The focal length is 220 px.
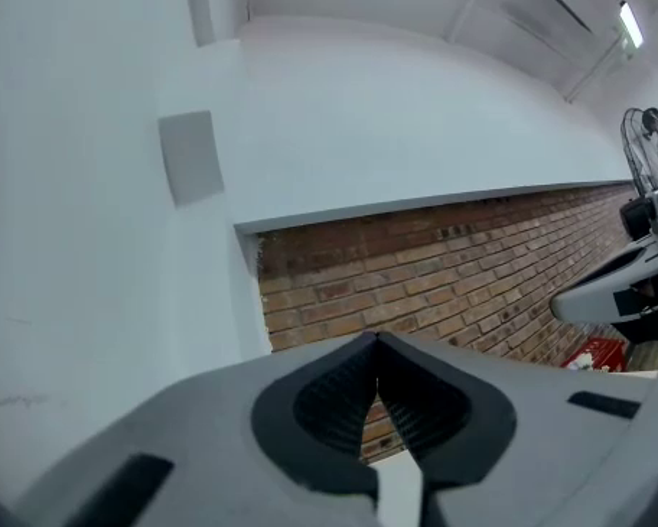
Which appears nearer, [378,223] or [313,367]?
[313,367]

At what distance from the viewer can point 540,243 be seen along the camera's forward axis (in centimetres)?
84.9

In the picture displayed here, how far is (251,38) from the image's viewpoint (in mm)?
907

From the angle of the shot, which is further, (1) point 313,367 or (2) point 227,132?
(2) point 227,132

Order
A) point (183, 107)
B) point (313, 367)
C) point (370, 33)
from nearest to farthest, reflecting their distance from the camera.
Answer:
point (313, 367), point (183, 107), point (370, 33)

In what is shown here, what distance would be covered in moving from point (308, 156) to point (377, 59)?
92.2 cm

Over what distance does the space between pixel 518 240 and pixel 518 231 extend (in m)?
0.054

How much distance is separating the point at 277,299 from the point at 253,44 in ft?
4.555

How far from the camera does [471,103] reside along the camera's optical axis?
0.899 m

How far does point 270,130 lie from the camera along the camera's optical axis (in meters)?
0.696

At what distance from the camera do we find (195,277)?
1.679 feet

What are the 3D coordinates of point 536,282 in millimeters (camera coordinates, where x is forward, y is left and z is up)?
(784, -997, -135)

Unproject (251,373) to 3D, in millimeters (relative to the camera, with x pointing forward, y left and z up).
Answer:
(81, 30, -42)

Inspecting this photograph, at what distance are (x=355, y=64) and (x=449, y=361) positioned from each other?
53.86 inches

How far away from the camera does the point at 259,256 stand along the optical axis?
2.461ft

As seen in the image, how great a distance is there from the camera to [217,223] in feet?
1.814

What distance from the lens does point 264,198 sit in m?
0.633

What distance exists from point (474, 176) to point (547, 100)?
7.567 feet

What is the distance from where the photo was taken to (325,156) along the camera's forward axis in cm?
68.4

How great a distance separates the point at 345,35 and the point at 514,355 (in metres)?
2.091

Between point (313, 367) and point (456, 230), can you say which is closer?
point (313, 367)

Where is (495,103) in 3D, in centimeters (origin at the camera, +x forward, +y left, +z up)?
(95.3, -110.6, 108.1)

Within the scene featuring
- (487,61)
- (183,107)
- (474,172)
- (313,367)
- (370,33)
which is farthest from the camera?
(487,61)
